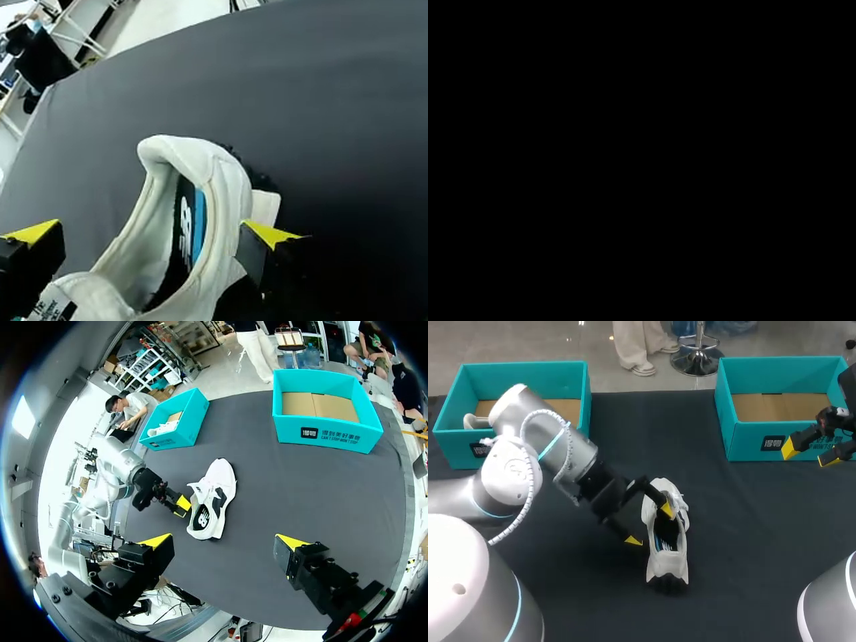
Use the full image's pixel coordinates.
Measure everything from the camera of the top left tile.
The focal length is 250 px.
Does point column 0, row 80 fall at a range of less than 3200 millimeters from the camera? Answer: yes
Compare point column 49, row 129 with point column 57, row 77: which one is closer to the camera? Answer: point column 49, row 129
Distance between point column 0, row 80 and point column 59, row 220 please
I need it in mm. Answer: 2647 millimeters
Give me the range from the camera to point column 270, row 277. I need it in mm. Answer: 81 millimeters
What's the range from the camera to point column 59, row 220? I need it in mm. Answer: 352 millimeters
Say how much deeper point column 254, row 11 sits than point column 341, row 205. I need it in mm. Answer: 147 millimeters
